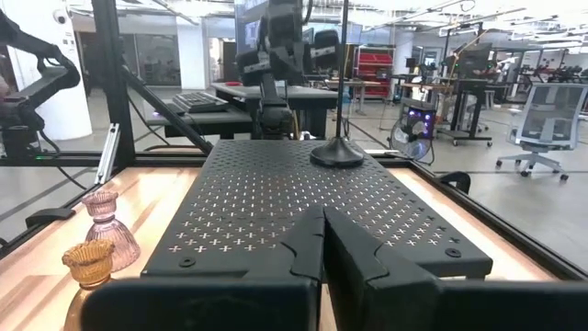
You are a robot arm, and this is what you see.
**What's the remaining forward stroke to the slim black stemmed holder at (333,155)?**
25.5 centimeters

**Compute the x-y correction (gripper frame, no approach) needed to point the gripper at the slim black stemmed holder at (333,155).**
right 3.8 centimeters and down 6.1 centimeters

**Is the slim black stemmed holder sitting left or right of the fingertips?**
right

